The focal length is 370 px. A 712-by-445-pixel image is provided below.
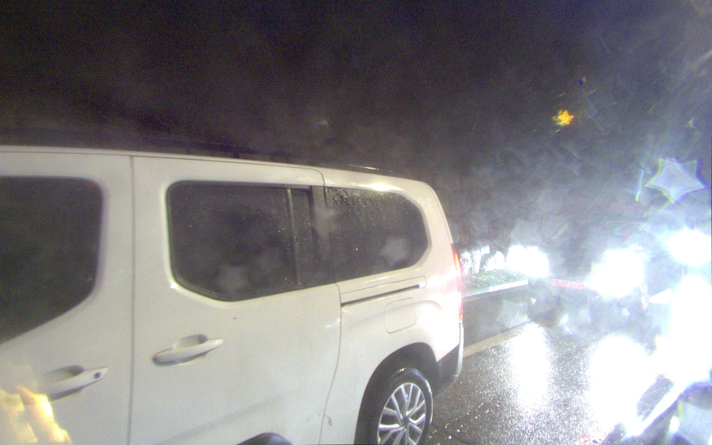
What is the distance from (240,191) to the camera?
168 centimetres

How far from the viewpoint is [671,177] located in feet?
117

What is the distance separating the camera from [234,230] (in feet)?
5.26

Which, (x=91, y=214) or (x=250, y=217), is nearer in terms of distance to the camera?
(x=91, y=214)

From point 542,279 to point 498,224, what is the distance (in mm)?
4108

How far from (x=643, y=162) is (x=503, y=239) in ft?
92.5

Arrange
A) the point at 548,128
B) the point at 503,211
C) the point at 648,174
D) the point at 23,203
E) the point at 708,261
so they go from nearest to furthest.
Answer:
1. the point at 23,203
2. the point at 503,211
3. the point at 708,261
4. the point at 548,128
5. the point at 648,174

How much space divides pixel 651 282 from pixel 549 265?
1622 millimetres

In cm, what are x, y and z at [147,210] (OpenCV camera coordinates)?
(-76, -3, 137)

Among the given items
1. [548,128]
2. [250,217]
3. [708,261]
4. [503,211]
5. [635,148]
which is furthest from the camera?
[635,148]

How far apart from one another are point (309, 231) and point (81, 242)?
935mm

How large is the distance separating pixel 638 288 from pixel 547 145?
17.7 m

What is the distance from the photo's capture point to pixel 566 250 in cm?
632

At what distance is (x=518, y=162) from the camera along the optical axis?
19.8 meters

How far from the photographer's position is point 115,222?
4.33 ft

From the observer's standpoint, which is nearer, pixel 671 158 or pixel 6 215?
pixel 6 215

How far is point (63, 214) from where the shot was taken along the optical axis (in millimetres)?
1280

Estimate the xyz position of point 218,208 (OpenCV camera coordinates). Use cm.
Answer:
(-57, -4, 159)

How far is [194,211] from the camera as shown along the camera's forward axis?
152cm

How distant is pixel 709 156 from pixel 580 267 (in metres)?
43.8

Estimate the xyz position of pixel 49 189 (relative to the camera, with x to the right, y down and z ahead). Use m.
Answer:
(-1.00, -0.09, 1.21)

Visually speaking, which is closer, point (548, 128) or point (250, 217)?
point (250, 217)

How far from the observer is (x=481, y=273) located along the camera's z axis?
9.27 m
